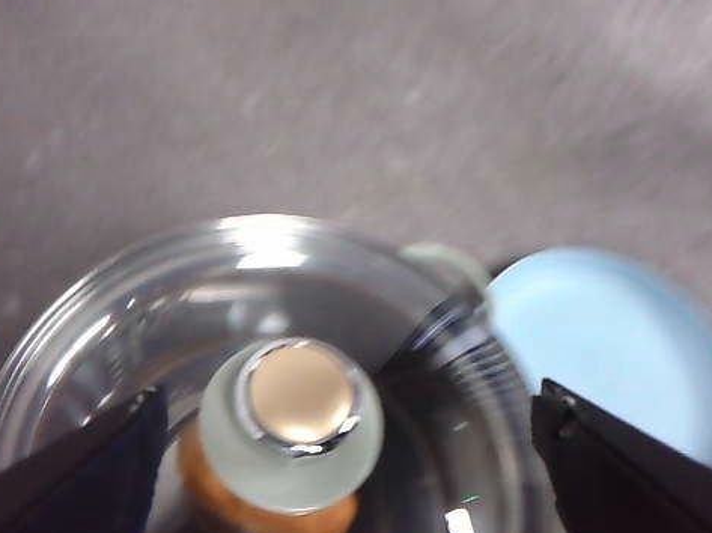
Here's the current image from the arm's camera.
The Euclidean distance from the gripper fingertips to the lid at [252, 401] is 12.0 cm.
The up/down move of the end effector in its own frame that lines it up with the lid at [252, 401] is 6.0 cm down.
